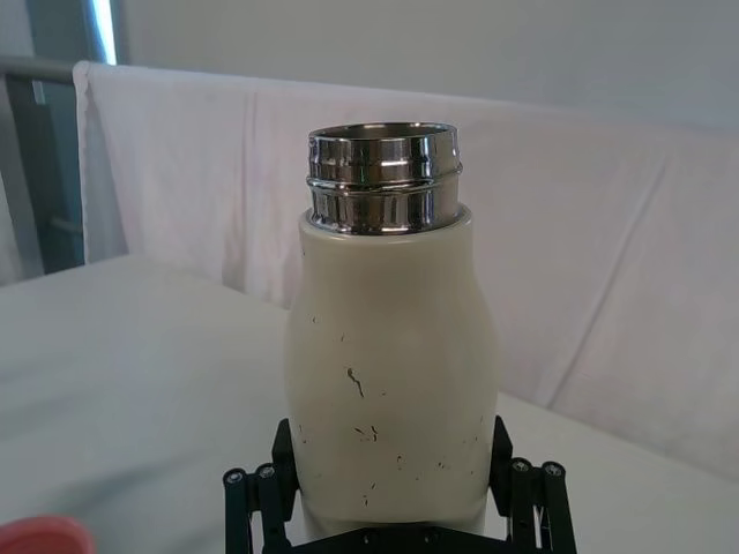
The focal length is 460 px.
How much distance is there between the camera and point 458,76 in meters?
0.726

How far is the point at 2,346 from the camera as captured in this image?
50.4 cm

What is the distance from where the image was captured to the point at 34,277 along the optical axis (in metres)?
1.126

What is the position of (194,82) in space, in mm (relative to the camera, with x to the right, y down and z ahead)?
(-284, -320, 715)

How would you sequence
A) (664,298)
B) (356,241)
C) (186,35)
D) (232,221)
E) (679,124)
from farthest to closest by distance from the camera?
(186,35)
(232,221)
(664,298)
(679,124)
(356,241)

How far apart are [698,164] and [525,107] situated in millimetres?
173

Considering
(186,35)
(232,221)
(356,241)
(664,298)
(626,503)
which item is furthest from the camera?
(186,35)

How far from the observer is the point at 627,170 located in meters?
0.444

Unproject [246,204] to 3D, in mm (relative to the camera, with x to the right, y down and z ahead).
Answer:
(-204, -127, 727)

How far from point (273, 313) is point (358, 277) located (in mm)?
552

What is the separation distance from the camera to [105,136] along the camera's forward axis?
0.851 meters

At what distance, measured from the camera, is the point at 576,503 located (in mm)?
385

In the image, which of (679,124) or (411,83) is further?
(411,83)

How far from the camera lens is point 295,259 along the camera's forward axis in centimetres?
70.7

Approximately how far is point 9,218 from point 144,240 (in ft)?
1.445

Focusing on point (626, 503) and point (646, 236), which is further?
point (646, 236)

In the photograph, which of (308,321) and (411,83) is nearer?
(308,321)

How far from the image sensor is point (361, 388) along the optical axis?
126mm

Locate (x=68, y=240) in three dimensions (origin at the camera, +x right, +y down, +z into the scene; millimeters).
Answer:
(-749, -107, 1107)

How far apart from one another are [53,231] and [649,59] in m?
1.273

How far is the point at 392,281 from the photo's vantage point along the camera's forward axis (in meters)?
0.115

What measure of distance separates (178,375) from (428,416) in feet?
1.421

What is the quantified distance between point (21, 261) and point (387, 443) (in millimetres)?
1304
